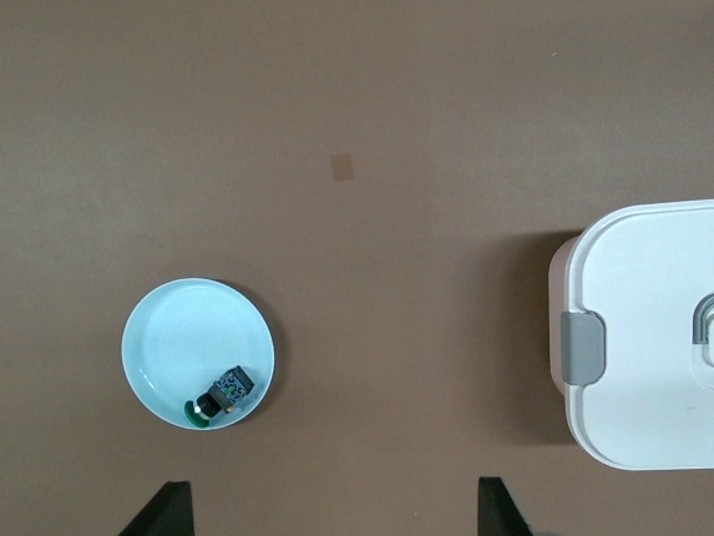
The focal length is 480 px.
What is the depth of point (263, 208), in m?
0.563
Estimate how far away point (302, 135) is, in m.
0.549
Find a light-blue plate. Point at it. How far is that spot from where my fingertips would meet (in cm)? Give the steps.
Where the fingertips would meet: pixel (338, 487), depth ≈ 16.4 cm
Light-blue plate: pixel (178, 343), depth ≈ 58.7 cm
Forward = object depth − fingertip depth = 58.7 − 16.4 = 42.3 cm
Right of the fingertips ≈ -22.2 cm
Down from the fingertips ≈ -1.5 cm
Total distance = √(forward² + right² + down²) = √(42.3² + (-22.2)² + (-1.5)²) = 47.8 cm
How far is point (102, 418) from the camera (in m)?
0.609
